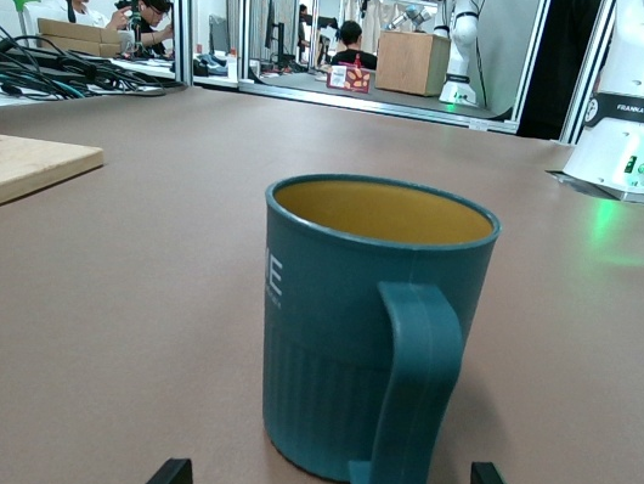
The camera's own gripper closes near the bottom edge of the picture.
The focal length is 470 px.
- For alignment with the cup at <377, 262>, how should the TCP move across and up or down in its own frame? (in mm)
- right by 14 millimetres / up by 73 millimetres
